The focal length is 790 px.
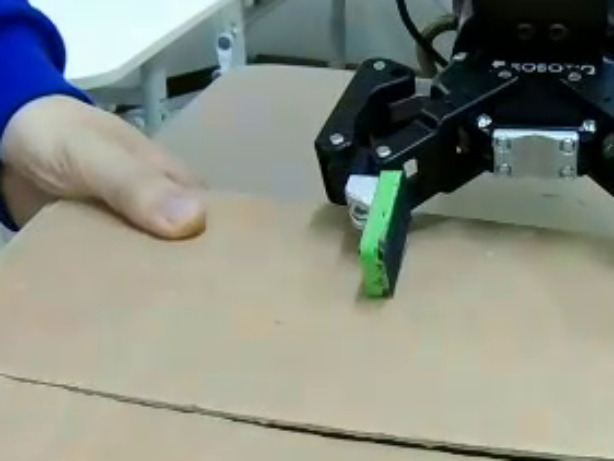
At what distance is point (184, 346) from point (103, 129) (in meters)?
0.113

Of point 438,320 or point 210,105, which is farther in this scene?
point 210,105

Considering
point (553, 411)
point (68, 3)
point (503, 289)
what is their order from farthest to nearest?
point (68, 3), point (503, 289), point (553, 411)

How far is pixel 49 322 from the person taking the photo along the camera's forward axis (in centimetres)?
24.0

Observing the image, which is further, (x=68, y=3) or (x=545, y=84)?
(x=68, y=3)

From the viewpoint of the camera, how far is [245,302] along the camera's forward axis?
0.824 ft

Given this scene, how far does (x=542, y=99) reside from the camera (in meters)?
0.278

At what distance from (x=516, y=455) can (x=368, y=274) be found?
7.7 cm

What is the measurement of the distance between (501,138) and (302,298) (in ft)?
0.298

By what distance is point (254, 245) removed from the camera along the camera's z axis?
27.9 cm

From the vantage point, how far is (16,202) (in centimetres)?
33.2

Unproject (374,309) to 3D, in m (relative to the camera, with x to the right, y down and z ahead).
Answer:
(0.021, 0.025, 0.247)

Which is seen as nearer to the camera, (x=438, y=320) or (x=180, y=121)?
(x=438, y=320)

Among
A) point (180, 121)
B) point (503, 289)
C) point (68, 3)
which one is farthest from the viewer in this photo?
point (68, 3)

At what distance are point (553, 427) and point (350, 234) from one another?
4.39 inches

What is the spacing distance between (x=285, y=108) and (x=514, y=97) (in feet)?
1.360

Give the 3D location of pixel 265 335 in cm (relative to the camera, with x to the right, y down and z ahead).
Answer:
(-1.3, 3.1, 23.7)

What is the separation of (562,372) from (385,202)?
0.078 metres

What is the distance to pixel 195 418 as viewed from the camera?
20.7cm

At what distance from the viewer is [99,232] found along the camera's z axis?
29.0 cm

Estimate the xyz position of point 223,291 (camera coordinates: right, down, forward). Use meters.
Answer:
(-0.027, 0.019, 0.256)

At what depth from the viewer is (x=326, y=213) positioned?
11.76 inches

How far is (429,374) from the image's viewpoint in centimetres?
21.9
